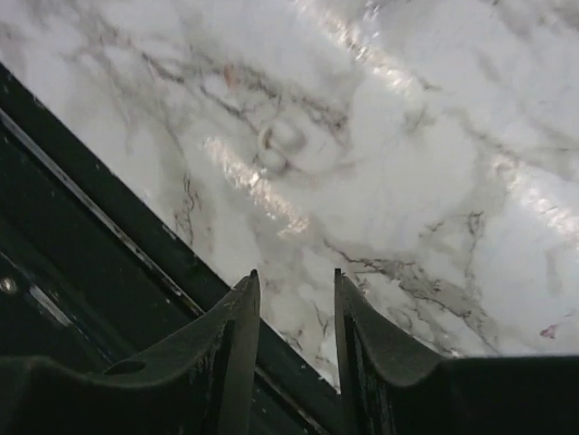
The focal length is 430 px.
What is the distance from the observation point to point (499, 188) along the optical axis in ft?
0.695

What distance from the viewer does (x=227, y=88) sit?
0.798 feet

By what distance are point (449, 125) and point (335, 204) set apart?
0.237ft

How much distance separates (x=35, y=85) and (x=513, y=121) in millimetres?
280

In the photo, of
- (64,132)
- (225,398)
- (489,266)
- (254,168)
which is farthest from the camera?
(64,132)

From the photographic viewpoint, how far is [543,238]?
0.686ft

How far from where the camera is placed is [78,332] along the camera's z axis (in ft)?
0.933

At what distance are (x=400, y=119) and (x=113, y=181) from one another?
0.576 feet

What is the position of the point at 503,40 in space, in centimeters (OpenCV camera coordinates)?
(10.5, -8.7, 20.4)

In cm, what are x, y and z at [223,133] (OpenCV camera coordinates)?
(-3.7, -4.8, 24.7)

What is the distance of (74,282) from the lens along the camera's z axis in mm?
283

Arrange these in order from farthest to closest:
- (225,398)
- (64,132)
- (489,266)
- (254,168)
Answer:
(64,132) → (254,168) → (489,266) → (225,398)

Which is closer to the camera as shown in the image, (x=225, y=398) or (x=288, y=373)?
(x=225, y=398)

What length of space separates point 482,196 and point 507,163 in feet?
0.066

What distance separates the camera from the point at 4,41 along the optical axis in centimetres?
27.7

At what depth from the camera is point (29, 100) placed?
0.279 metres

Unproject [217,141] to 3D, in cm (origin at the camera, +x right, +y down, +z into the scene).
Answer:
(-4.1, -4.3, 24.8)

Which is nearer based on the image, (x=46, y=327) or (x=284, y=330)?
(x=284, y=330)

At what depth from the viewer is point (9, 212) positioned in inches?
11.41

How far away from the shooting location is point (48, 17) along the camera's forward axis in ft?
0.878

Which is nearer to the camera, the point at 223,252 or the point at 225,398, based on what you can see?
the point at 225,398

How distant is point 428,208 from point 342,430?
0.141 metres

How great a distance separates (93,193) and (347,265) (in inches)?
6.50
